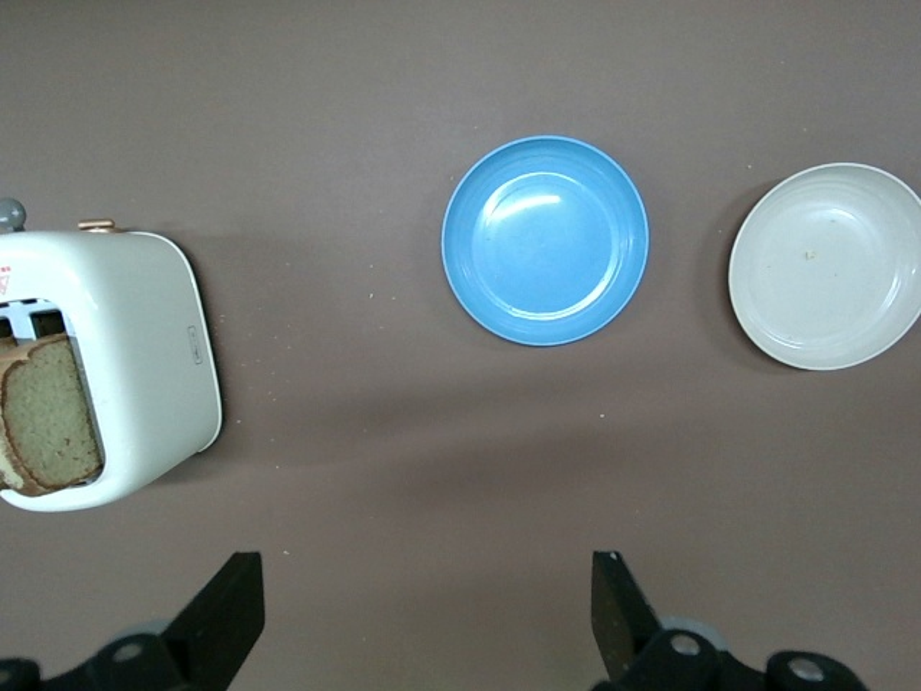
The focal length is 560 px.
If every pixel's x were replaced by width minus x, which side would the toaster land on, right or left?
Right.
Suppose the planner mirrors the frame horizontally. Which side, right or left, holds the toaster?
Right.
